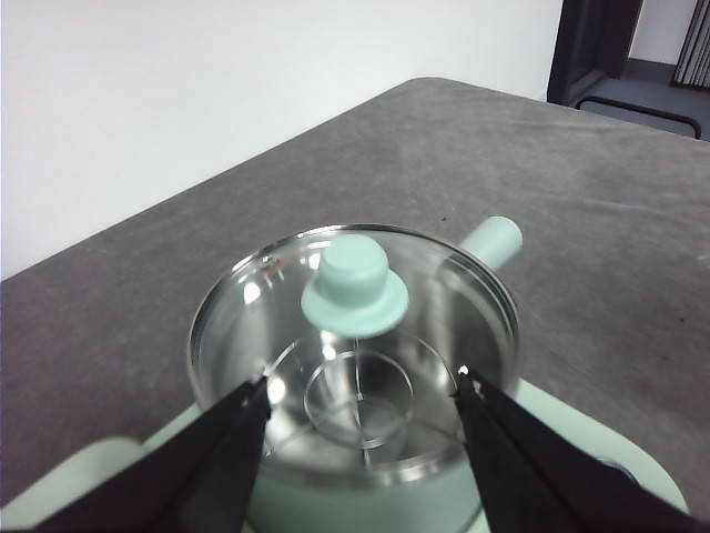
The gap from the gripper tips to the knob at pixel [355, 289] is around 9 centimetres.
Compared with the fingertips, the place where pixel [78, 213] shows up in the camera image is higher.
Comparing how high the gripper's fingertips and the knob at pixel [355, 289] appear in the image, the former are lower.
